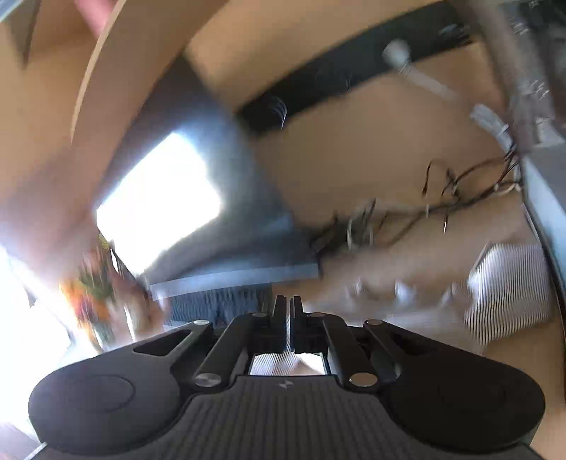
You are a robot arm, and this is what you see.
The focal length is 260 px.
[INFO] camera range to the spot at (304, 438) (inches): 1.5
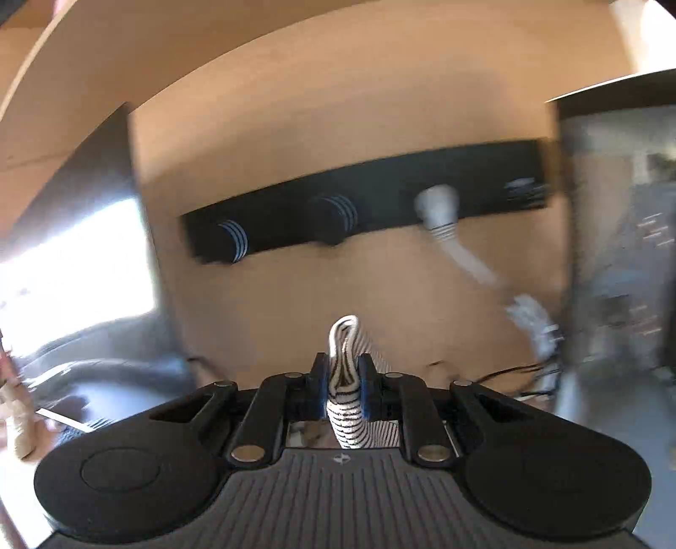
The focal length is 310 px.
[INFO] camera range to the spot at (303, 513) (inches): 1.6
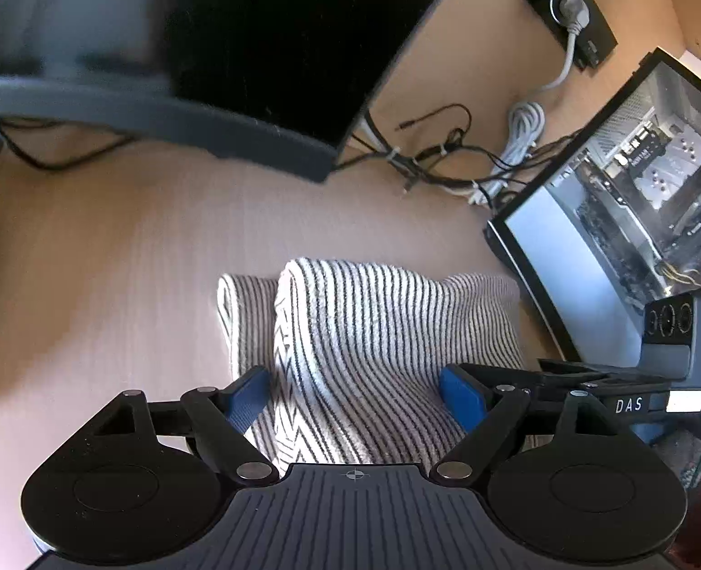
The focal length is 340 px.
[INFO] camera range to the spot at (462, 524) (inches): 1.7
